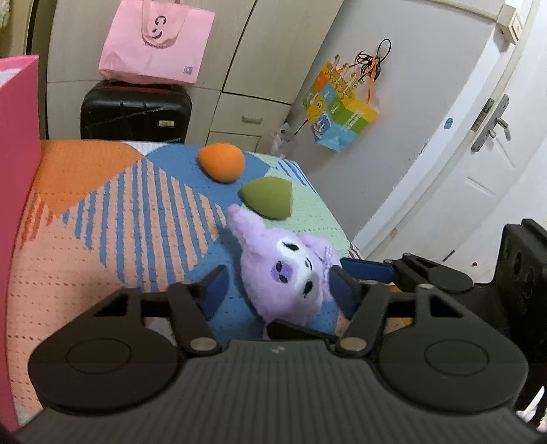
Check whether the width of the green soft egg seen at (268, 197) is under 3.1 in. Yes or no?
yes

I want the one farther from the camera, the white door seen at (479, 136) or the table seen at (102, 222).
the white door

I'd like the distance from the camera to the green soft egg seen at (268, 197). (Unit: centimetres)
about 24.3 cm

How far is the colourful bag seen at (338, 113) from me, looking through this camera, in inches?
about 27.6 in

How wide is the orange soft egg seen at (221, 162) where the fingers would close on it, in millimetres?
about 51 mm

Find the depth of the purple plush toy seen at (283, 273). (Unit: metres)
about 0.156 m

